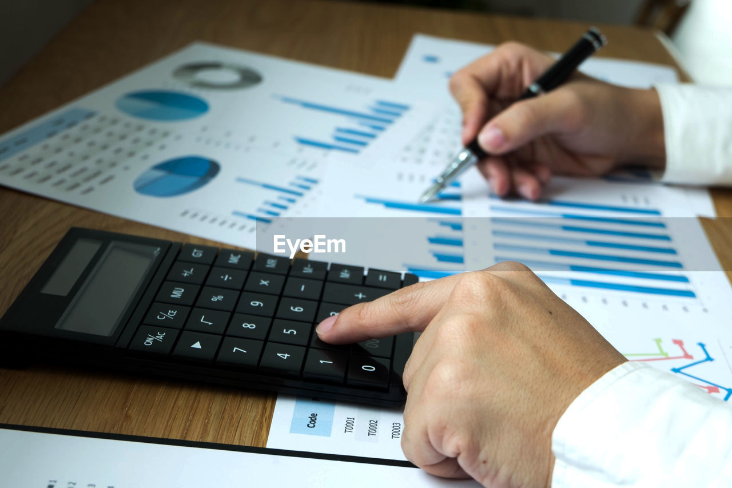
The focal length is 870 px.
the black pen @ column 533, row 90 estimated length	5.4 in
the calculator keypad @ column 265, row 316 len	3.9 in
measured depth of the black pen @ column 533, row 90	18.9 in
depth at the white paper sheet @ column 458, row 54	23.5 in
